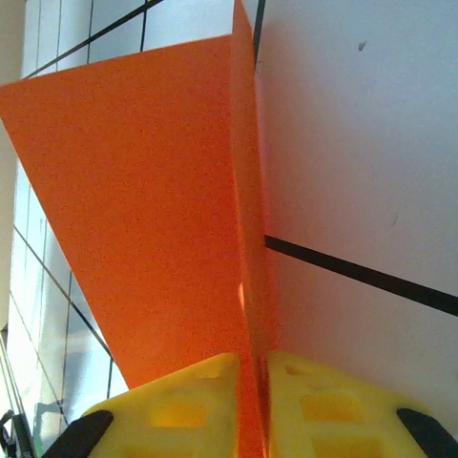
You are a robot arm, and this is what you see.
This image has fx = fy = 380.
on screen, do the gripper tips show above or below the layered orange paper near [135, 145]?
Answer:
below
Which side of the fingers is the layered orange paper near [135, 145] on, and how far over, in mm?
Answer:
left 35mm
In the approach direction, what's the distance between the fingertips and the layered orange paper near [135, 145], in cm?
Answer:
4.7cm
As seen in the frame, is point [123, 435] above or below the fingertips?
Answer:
below
